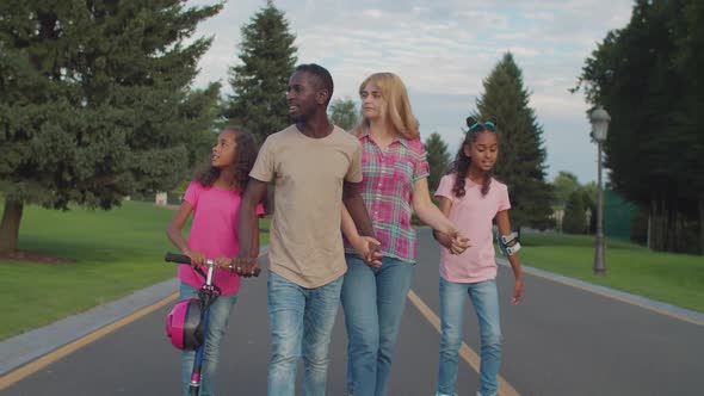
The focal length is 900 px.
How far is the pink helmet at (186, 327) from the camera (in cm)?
422.7
